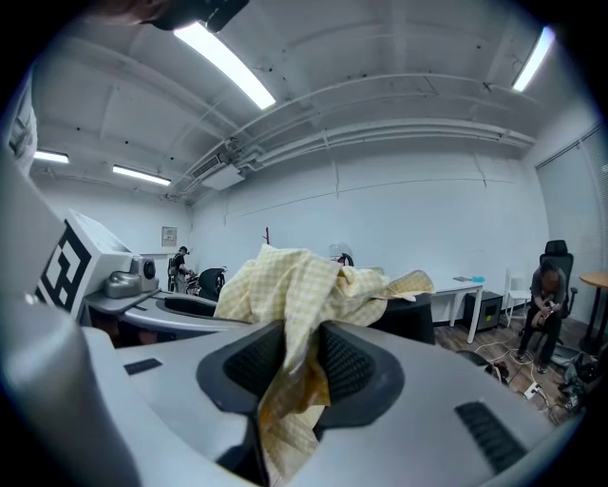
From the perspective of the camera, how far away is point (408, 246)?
1.67m

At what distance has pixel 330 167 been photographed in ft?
7.00

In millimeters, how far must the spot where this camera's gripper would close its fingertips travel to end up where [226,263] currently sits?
3341

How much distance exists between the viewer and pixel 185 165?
2.40 metres

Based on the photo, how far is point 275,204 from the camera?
8.245 feet

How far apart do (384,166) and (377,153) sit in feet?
0.86

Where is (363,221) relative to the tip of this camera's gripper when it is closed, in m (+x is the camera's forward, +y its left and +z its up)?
(1.813, -0.846, 0.440)

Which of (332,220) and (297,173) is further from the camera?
(297,173)

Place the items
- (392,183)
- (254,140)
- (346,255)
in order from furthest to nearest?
1. (254,140)
2. (392,183)
3. (346,255)

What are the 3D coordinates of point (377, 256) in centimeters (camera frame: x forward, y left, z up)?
(182.8, -100.5, -10.9)

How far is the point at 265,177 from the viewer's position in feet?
8.67

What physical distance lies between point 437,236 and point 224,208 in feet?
13.41

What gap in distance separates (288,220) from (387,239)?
5.144 feet

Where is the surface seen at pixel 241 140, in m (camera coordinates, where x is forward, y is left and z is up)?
(2.123, 1.143, 1.979)

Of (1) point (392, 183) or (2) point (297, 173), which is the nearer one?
(1) point (392, 183)

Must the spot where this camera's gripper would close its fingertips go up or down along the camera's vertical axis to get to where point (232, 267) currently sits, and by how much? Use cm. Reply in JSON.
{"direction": "down", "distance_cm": 36.3}

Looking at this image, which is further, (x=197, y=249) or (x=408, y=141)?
(x=197, y=249)

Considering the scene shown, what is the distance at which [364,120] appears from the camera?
5.930 feet

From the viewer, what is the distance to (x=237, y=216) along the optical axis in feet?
9.45

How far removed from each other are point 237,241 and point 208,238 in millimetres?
1182

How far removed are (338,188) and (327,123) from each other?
1.26 meters

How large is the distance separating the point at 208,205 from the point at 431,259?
4.89 metres

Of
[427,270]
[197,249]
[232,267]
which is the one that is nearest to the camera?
[427,270]

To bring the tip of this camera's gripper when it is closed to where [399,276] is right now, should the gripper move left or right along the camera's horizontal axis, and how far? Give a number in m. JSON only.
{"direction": "right", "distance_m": 1.289}

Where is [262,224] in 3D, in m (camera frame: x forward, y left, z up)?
(2.602, 0.782, 0.441)

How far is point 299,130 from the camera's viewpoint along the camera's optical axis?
212.0 centimetres

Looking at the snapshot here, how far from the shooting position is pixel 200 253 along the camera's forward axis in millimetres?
3422
